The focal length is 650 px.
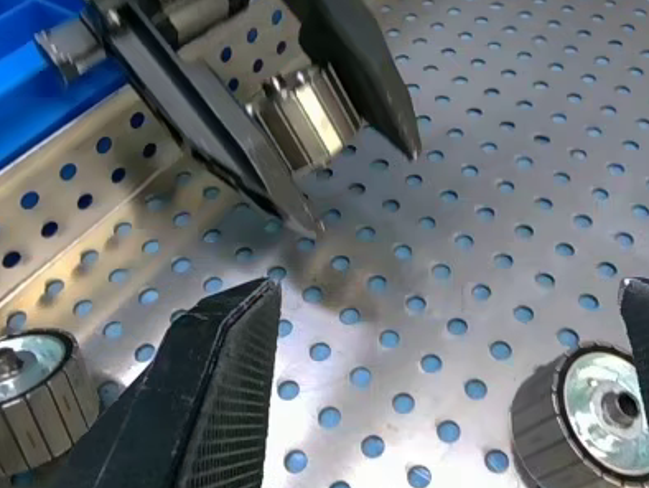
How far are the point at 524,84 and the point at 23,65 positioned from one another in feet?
0.622

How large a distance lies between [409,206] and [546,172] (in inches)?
2.15

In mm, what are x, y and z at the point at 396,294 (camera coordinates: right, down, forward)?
(24, 16, 212)

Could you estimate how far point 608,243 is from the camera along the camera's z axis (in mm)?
217

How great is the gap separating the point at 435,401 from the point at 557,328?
4.6 centimetres

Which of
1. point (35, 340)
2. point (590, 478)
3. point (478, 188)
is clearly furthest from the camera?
point (478, 188)

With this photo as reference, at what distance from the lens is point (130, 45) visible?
0.173 m

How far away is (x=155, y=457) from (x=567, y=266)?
179 mm

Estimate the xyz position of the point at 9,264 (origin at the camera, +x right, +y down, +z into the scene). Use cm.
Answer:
(-10.4, 0.7, 22.3)

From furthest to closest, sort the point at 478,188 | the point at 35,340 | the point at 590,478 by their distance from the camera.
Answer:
the point at 478,188, the point at 35,340, the point at 590,478

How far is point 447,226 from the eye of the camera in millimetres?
227

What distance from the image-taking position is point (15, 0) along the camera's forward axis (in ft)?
0.918

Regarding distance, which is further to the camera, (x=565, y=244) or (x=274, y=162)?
(x=565, y=244)

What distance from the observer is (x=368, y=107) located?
19.1 cm

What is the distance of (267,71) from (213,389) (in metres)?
0.225

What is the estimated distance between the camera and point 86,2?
166 mm

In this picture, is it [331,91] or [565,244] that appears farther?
[565,244]

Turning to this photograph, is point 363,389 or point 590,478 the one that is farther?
point 363,389

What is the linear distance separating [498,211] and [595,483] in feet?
0.339

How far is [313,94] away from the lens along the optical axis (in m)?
0.175

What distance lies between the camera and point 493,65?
279 mm

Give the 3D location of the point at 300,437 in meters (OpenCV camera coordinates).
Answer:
(-0.007, 0.055, 0.188)

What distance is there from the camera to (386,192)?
0.787 ft
